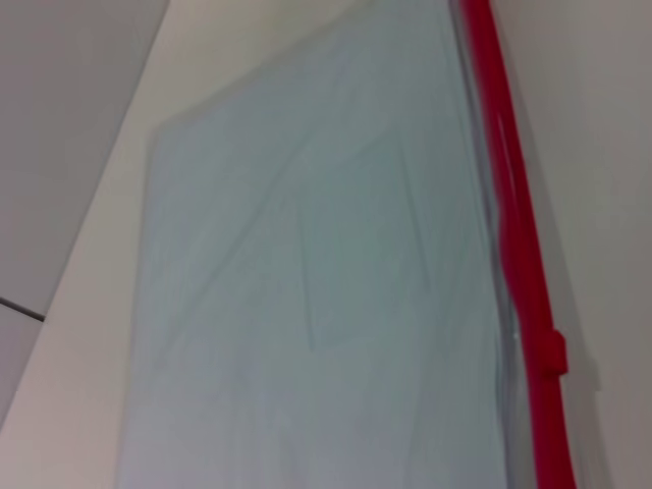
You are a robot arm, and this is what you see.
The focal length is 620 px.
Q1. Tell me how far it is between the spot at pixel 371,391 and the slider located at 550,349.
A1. 6.8 centimetres

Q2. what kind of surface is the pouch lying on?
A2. a plain, pale flat surface

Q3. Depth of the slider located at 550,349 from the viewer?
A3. 19.7 centimetres

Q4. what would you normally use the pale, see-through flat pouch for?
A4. holding papers or small items

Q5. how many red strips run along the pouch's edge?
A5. one

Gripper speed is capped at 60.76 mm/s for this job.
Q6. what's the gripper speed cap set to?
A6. 60.76 mm/s

